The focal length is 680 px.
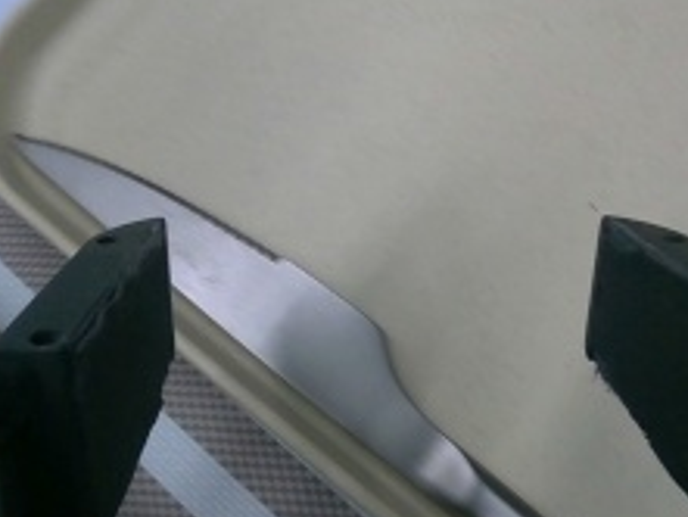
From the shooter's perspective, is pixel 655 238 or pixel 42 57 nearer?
pixel 655 238

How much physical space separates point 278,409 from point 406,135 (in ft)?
0.231

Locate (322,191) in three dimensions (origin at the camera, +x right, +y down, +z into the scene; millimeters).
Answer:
(-5, -16, 161)

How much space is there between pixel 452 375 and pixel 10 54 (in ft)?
0.436

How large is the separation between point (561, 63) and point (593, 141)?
21mm

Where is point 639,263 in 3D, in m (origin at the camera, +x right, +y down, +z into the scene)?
(0.038, 0.000, 0.089)

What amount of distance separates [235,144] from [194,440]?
0.229 feet

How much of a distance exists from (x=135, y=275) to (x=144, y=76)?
103 millimetres

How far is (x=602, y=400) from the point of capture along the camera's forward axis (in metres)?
0.148

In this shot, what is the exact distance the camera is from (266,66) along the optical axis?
169mm

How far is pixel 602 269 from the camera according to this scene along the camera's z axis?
0.319 feet

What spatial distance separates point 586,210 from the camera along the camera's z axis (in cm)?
15.7

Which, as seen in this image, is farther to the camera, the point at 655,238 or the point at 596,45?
the point at 596,45

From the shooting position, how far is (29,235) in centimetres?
16.2

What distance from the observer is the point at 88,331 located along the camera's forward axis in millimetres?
71

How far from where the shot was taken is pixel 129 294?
81mm

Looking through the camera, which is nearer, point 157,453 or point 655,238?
point 655,238

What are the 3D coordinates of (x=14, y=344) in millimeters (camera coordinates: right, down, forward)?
(-33, 9, 68)

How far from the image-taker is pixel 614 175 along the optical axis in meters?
0.158

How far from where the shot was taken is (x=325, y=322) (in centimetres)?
15.4

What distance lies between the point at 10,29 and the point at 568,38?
13.9cm
